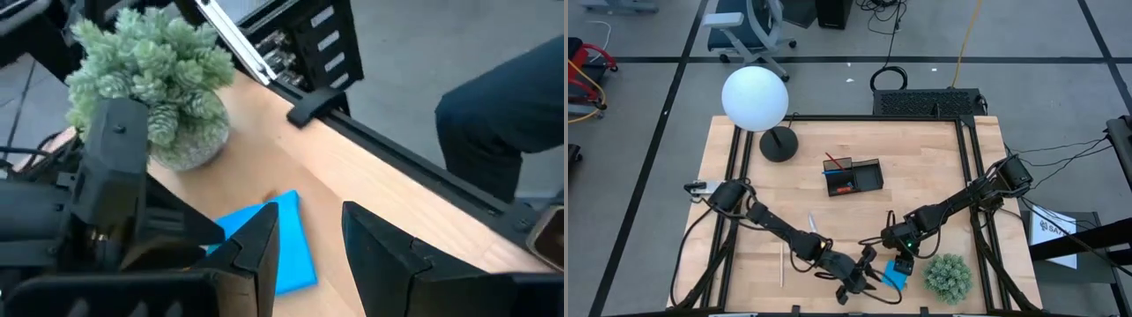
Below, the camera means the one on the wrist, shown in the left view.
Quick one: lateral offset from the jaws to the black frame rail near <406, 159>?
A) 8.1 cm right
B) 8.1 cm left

A)

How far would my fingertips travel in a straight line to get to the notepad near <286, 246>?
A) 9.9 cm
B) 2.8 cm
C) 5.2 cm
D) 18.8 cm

A)

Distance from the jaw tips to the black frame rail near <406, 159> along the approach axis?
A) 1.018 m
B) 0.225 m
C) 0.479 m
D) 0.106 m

D)

